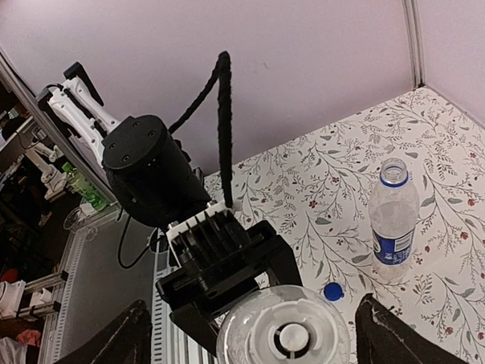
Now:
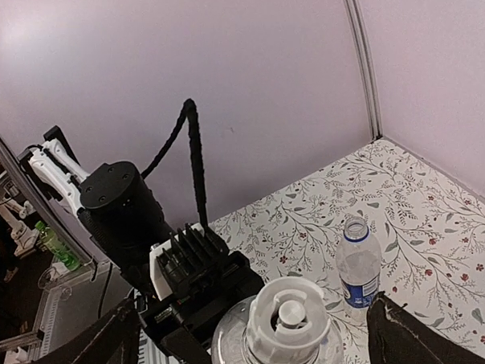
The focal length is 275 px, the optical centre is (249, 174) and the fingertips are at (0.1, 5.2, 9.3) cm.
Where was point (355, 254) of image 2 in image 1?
[390, 203]
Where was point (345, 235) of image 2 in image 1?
[382, 178]
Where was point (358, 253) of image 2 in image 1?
[393, 202]
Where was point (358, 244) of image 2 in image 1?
[395, 190]
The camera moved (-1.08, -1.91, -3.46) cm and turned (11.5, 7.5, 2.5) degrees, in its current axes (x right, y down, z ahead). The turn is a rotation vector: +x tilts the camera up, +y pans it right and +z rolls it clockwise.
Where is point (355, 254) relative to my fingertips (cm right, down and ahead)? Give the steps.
In image 1: (390, 203)
Lens distortion: too large to triangulate
Depth ≈ 30.2 cm
Right of the camera ≈ 12.7 cm
Down from the camera ≈ 9.5 cm
From the fingertips = (right, down, depth) - fingertips = (12.7, 9.5, 30.2) - (0.1, 5.2, 9.3) = (12.6, 4.3, 20.9) cm
If I closed now, would that point be between the fingertips? no
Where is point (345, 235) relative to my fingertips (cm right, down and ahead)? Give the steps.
In image 1: (382, 178)
Lens distortion: too large to triangulate
Depth ≈ 29.9 cm
Right of the camera ≈ 11.2 cm
Down from the camera ≈ 7.0 cm
From the fingertips = (right, down, depth) - fingertips = (11.2, 7.0, 29.9) - (0.1, 5.2, 9.3) = (11.1, 1.8, 20.6) cm
If I closed now, would that point be between the fingertips? no
